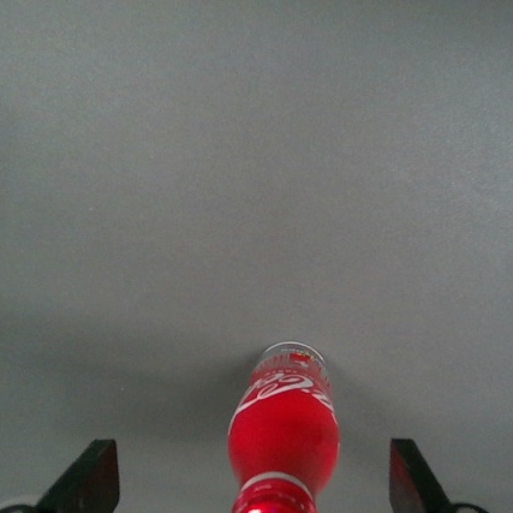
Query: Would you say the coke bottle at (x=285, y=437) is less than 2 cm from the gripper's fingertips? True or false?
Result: false
